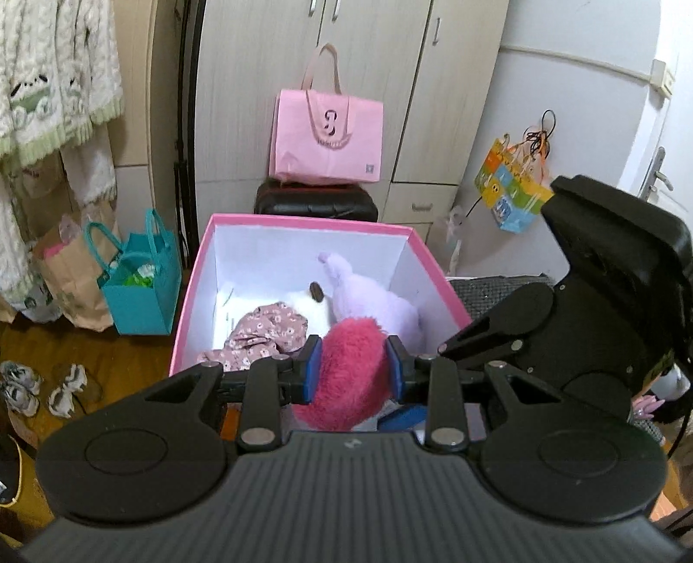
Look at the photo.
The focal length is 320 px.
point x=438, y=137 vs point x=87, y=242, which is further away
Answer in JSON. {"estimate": "point x=438, y=137"}
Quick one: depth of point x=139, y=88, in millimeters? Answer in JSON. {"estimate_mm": 730}
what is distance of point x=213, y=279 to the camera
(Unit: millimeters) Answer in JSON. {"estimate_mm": 300}
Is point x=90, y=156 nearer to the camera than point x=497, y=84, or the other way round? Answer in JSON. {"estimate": "point x=90, y=156"}
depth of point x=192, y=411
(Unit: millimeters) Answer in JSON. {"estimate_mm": 63}
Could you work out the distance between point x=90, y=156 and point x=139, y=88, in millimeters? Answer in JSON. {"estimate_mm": 259}
